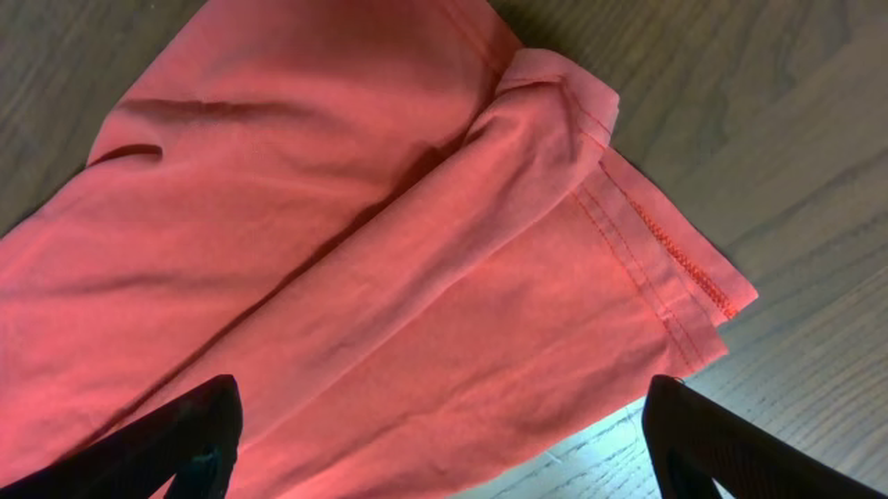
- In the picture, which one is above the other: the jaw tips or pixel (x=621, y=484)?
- The jaw tips
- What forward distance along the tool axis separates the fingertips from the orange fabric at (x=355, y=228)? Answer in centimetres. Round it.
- 15 cm
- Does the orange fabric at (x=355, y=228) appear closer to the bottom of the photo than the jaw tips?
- No
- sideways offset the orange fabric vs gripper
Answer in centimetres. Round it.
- Left: 4 cm
